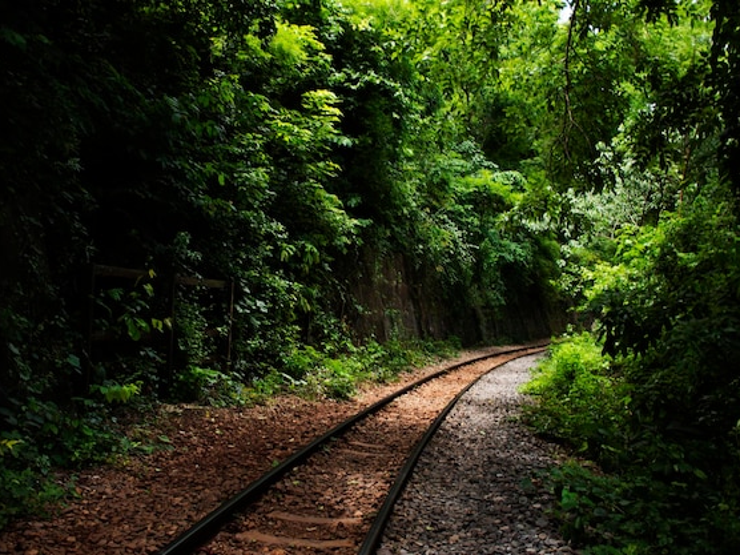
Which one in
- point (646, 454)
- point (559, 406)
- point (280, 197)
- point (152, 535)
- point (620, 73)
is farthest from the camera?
point (280, 197)

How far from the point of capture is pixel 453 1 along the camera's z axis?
7715 mm

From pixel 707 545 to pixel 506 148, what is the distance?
85.1ft

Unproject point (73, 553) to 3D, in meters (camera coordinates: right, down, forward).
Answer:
(-2.15, 2.00, 3.70)

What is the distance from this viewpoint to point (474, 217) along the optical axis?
901 inches

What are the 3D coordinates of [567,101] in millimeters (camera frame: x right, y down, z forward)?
(2790, -2480, 7192)

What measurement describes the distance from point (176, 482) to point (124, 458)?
2.49 feet

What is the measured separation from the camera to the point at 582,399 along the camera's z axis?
8.75 m

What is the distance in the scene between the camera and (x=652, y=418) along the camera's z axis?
17.2 ft

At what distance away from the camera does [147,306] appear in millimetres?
6949

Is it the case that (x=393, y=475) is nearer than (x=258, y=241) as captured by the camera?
Yes

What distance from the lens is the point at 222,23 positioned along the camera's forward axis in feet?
23.2

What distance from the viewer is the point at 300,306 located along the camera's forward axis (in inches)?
464

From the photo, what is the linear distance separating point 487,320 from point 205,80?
66.1ft

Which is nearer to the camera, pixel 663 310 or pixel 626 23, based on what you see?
pixel 663 310

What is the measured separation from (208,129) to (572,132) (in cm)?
525

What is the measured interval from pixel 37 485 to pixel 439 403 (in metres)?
6.87

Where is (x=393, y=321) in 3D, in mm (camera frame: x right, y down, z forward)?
(768, 1451, 16812)

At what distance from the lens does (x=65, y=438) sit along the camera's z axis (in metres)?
5.26

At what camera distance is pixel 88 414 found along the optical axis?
19.5 ft

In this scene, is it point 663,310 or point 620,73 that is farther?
point 620,73

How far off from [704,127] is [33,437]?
727 centimetres

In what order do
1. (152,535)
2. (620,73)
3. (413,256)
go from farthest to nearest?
(413,256)
(620,73)
(152,535)
